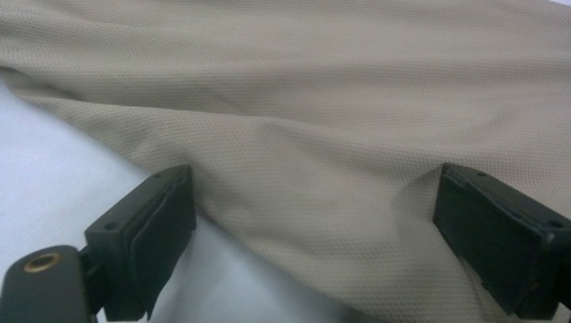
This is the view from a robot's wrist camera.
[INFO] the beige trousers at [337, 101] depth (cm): 12
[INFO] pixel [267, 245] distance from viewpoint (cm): 9
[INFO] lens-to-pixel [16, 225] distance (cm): 11
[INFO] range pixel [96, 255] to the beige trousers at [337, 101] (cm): 9
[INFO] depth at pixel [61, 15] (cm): 13
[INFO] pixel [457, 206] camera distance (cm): 8
